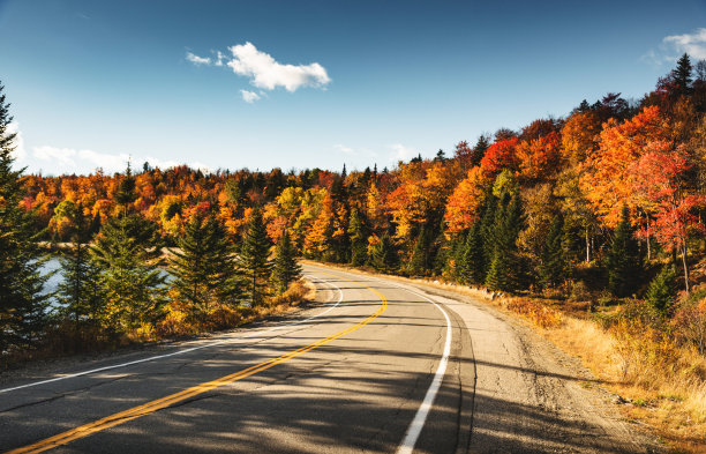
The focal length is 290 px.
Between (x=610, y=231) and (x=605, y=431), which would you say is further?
(x=610, y=231)

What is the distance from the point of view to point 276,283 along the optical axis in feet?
104

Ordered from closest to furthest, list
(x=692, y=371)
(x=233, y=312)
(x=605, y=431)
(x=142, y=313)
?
(x=605, y=431), (x=692, y=371), (x=233, y=312), (x=142, y=313)

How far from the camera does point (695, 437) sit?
4.13 metres

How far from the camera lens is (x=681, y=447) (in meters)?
3.85

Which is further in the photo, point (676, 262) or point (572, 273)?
point (572, 273)

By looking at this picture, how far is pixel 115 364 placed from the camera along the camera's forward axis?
6.54 m

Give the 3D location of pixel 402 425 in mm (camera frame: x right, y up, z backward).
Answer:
(672, -2719, -4035)

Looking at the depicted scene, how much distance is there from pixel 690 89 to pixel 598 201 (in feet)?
116

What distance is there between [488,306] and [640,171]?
18.6 metres

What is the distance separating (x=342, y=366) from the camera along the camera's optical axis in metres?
6.41

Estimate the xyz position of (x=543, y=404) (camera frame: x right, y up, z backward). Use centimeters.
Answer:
(322, -299, -496)

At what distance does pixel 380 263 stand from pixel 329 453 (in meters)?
43.1

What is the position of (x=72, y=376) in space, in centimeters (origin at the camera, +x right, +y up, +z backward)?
(-547, -290, -573)

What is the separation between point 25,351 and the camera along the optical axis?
7.59m

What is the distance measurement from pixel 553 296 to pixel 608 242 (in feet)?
37.4

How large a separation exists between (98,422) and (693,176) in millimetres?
42188

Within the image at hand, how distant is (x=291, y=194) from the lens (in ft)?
248

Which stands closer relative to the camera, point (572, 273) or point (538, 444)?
point (538, 444)

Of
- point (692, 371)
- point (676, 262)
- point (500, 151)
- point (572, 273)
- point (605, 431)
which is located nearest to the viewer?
point (605, 431)

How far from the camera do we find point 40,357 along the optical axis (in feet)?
24.2

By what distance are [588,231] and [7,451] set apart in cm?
4909

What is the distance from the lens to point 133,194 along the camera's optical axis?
25.5m
